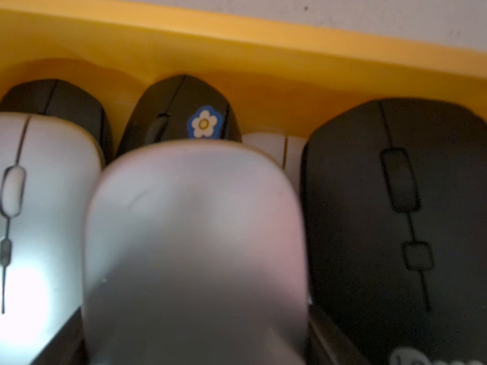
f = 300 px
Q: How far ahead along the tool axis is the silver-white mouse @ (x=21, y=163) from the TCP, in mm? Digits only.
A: 27
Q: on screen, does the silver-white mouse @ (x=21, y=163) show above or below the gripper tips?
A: above
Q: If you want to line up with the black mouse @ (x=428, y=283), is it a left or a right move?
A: right
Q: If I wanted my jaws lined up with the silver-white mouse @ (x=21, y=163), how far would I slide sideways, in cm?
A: left by 6.3
